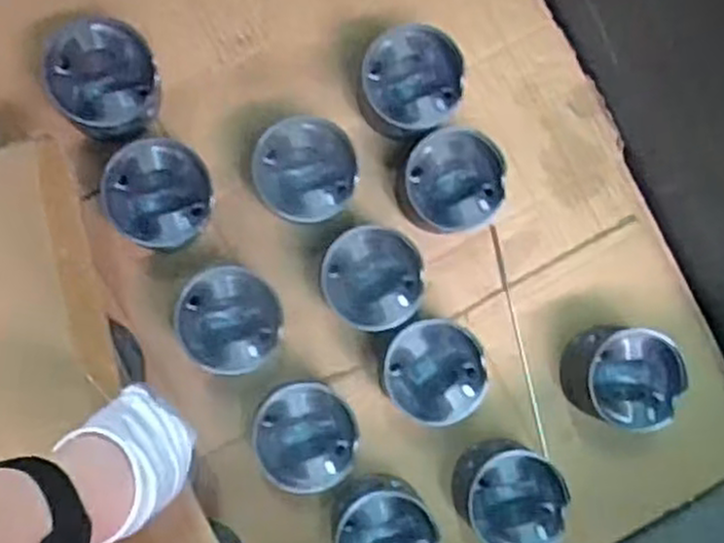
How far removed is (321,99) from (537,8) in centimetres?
21.7

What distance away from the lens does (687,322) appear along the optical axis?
2.429 ft

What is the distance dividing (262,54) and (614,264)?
38.5 cm

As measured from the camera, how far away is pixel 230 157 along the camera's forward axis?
0.708 meters

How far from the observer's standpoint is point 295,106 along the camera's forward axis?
2.321ft

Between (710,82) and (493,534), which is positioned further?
(493,534)

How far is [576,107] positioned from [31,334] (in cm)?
51.2

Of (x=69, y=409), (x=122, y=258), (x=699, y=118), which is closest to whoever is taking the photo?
(x=69, y=409)

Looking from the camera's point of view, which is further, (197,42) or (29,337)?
(197,42)

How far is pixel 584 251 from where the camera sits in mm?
736

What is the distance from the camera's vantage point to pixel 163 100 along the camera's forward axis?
2.281ft

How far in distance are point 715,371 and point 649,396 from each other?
0.349 feet

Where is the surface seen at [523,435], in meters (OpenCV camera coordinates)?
(0.152, 0.155, 0.728)

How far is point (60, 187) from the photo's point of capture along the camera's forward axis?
554 millimetres

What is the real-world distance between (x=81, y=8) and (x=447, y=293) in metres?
0.419

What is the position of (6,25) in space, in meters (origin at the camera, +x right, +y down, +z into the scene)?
(-0.312, -0.215, 0.675)

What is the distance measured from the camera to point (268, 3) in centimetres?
69.7

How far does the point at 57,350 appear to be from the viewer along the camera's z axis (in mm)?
558

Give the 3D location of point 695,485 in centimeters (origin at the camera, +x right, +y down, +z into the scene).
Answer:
(32.6, 20.9, 75.4)

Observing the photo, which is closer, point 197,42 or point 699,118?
point 699,118

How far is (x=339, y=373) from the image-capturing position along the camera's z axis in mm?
722

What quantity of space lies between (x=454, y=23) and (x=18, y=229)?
418 mm

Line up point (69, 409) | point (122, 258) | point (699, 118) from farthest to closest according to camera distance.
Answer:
point (122, 258) > point (699, 118) > point (69, 409)
